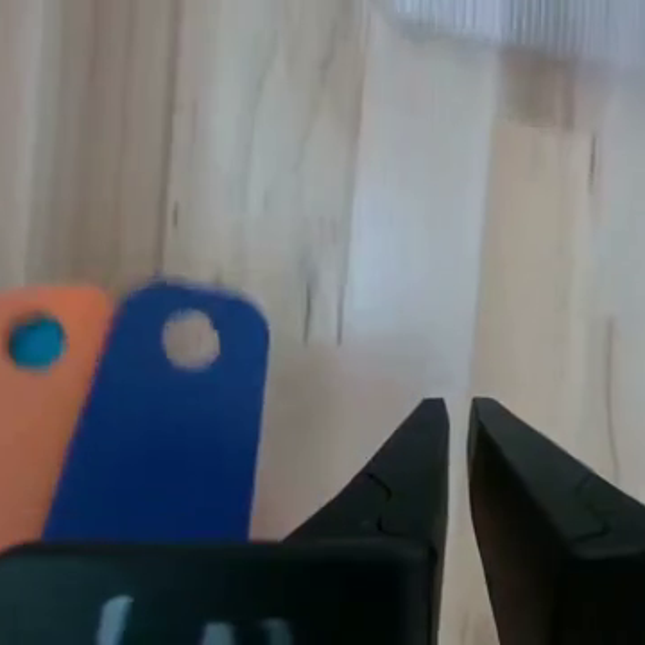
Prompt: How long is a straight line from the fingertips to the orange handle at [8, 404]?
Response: Approximately 82 millimeters.

